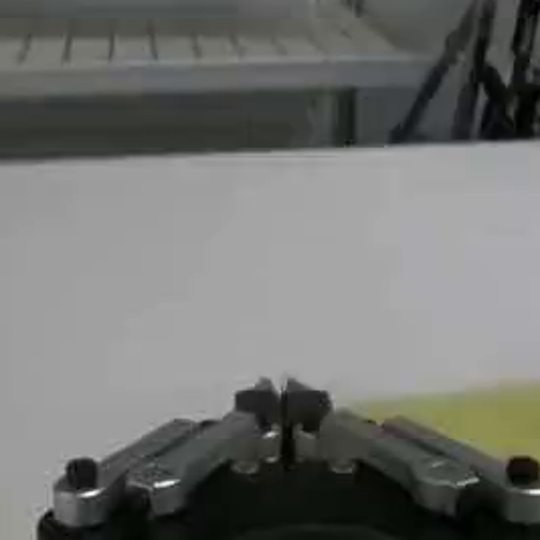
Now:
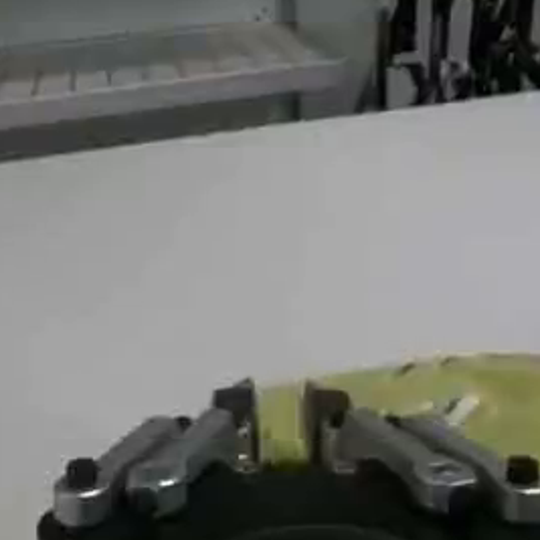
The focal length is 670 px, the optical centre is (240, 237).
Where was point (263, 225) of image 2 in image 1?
[402, 313]
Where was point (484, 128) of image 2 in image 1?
out of view
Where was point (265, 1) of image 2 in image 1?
out of view
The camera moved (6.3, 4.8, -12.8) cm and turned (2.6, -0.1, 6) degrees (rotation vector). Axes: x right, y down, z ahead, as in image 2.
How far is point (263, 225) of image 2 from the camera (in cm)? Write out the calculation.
Same point in image 1: (402, 313)
Lens distortion: small
Corrected for the turn = (402, 313) rotated by (-2.6, 0.1, -6) degrees = (413, 326)
Shift in x = 413 − 263 = 150 px
Pixels from centre = 413 − 240 = 173 px
Depth = (focal length × move right − pixels from centre × move ahead) / shift = (670 × 6.3 − 173 × (-12.8)) / 150 = (4221 − (-2214.4)) / 150 = 6435.4 / 150 = 42.9 cm
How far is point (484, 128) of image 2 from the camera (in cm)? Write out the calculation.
Same point in image 1: out of view, so can't triangulate
Depth ≈ 56.1 cm
